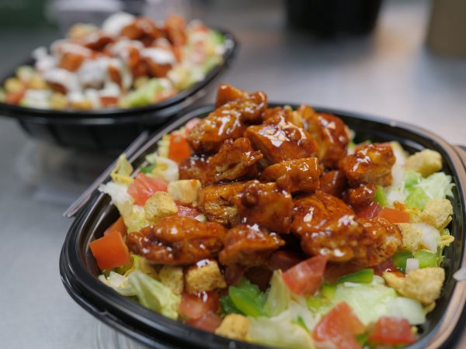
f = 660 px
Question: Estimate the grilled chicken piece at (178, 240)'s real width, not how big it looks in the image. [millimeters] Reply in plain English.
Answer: A grasp on the grilled chicken piece at (178, 240) requires a jaw opening of about 22 mm.

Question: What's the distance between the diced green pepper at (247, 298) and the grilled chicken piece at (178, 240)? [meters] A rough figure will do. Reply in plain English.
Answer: A string stretched from the diced green pepper at (247, 298) to the grilled chicken piece at (178, 240) would measure 0.04 m.

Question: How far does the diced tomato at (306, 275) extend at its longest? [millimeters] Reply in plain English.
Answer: A ruler laid along the diced tomato at (306, 275) would read about 21 mm.

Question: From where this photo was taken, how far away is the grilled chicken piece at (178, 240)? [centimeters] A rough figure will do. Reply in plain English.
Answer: From the viewpoint of this photo, the grilled chicken piece at (178, 240) is 29 cm away.

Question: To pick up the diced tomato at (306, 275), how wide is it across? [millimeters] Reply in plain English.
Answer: The diced tomato at (306, 275) is roughly 14 mm across.

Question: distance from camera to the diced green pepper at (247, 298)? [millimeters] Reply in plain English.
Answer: The diced green pepper at (247, 298) appears at a camera distance of 291 mm.

